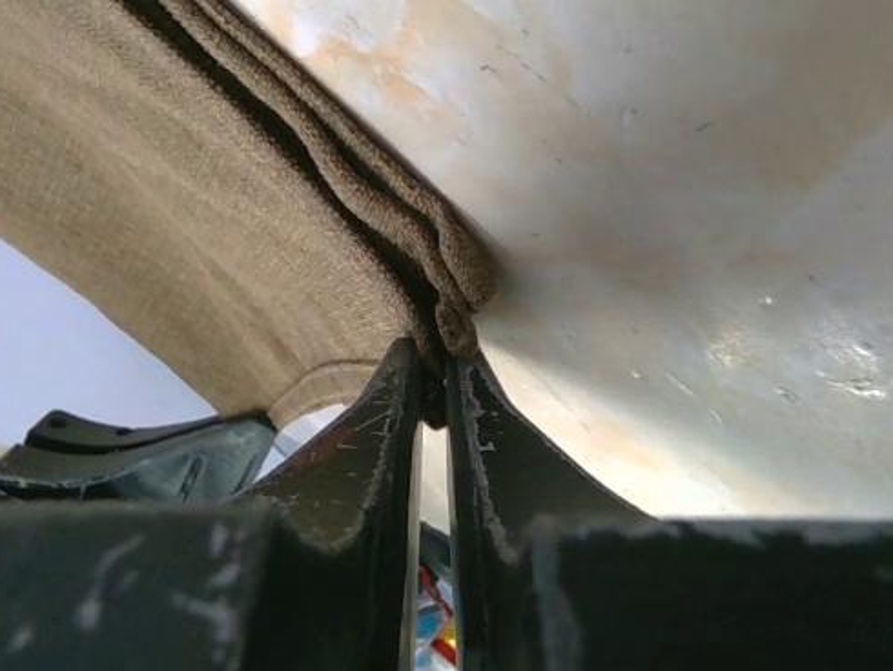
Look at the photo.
Prompt: How far are the pincers' tips from the cloth at pixel (230, 155) (cm)?
Response: 5.9 centimetres

